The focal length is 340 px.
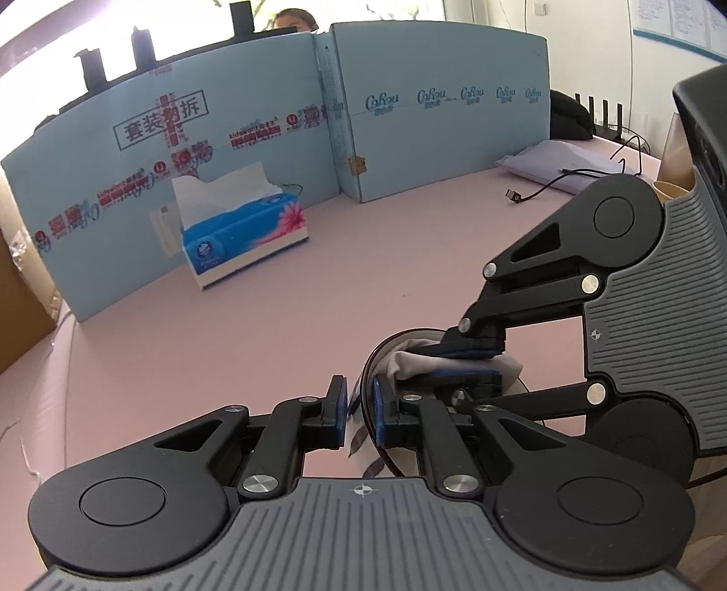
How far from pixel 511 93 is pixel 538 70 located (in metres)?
0.107

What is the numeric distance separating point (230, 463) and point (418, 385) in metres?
0.104

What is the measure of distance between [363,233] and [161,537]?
16.14 inches

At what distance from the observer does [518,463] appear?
0.063m

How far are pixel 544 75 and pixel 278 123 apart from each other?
53.0 cm

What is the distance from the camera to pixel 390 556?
0.039 meters

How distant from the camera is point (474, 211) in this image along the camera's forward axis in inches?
17.27

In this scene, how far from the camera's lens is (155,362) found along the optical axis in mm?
294

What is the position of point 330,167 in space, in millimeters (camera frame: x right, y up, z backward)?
(-50, 216, -503)

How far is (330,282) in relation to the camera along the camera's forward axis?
0.353 metres

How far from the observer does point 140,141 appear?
12.83 inches

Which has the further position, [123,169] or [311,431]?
[123,169]

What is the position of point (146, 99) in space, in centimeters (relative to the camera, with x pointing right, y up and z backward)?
(-27.0, 25.7, -30.2)

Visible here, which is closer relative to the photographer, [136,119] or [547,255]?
[547,255]

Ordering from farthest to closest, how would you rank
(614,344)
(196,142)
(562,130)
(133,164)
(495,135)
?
(562,130) → (495,135) → (196,142) → (133,164) → (614,344)

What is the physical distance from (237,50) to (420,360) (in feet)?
1.464

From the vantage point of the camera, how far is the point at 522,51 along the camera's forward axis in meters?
0.447

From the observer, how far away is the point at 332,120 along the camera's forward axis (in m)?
0.449

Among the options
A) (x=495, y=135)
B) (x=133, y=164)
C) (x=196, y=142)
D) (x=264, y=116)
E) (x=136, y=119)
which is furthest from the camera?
(x=495, y=135)

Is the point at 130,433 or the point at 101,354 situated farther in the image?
the point at 101,354

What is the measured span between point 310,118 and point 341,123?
5.4cm

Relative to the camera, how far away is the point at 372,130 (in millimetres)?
435

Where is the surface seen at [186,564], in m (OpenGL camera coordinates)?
(-0.026, -0.038, -0.034)
